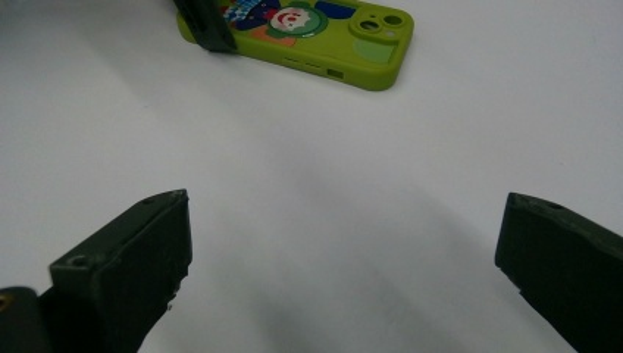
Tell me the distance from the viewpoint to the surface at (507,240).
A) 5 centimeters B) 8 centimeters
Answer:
B
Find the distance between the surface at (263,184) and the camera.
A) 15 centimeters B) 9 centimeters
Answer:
A
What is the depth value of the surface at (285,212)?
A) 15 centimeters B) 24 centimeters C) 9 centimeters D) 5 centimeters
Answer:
A
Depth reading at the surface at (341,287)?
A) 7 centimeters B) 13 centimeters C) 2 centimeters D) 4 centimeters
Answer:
B
